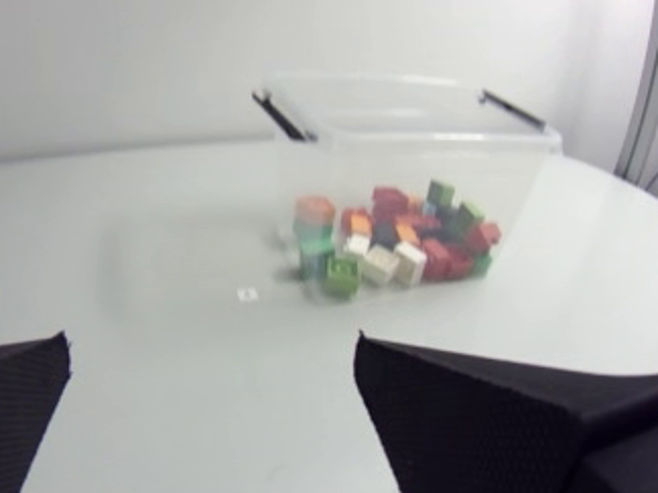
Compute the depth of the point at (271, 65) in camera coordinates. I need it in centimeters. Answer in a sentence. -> The camera sees the point at (271, 65) at a depth of 70.7 cm.
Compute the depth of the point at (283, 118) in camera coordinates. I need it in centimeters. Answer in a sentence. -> The camera sees the point at (283, 118) at a depth of 38.4 cm.
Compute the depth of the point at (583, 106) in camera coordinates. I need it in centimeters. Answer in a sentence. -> The camera sees the point at (583, 106) at a depth of 109.8 cm.
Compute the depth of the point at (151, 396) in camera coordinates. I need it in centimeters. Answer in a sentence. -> The camera sees the point at (151, 396) at a depth of 32.1 cm.
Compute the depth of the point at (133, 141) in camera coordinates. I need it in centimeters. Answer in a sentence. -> The camera sees the point at (133, 141) at a depth of 67.7 cm.
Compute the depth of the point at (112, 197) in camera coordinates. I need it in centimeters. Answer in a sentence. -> The camera sees the point at (112, 197) at a depth of 55.0 cm.
